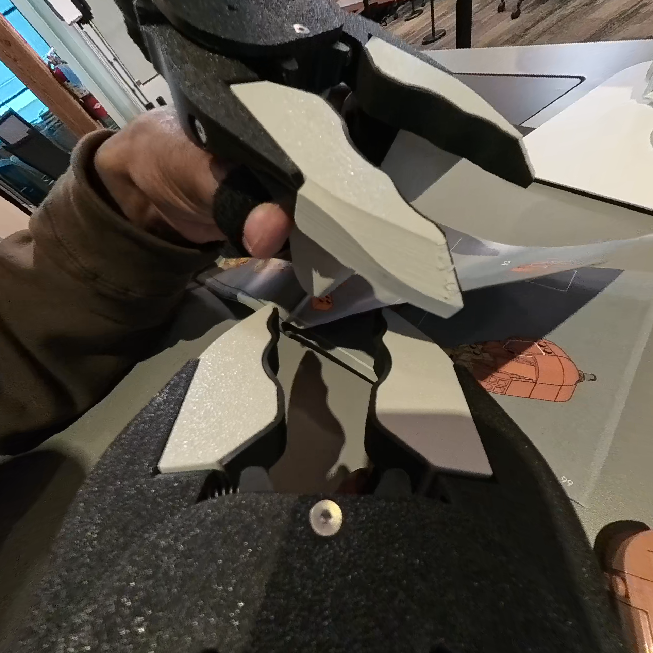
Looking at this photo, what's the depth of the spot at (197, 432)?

6.8 centimeters

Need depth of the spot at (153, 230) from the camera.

16.7 centimeters

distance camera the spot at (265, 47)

8.7 centimeters

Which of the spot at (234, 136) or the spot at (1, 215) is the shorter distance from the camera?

the spot at (234, 136)

